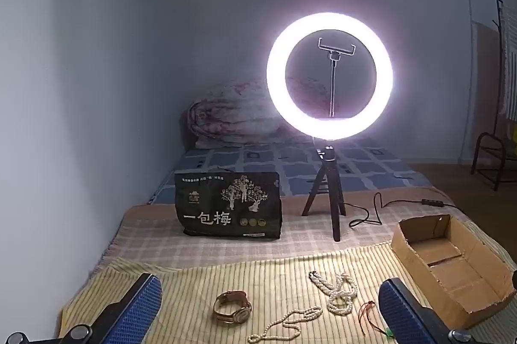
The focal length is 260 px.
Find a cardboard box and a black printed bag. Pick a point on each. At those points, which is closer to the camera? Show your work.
Cardboard box: pixel (466, 283), depth ~ 38.8 cm
Black printed bag: pixel (218, 202), depth ~ 56.9 cm
Comparison: 38.8 < 56.9
Answer: cardboard box
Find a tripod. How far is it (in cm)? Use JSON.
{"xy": [329, 164], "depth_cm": 55.4}
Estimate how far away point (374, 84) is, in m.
0.463
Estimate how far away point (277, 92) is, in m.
0.446
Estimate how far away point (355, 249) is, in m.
0.523
